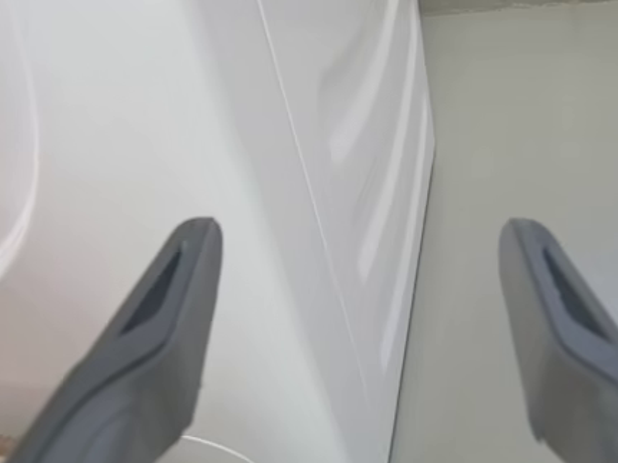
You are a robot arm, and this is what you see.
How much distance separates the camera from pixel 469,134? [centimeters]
76 cm
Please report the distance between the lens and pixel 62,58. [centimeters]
24 cm
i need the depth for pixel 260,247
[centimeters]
29 cm
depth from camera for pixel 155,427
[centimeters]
8 cm
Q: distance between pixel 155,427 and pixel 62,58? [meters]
0.19 m
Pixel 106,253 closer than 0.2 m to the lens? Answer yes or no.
no
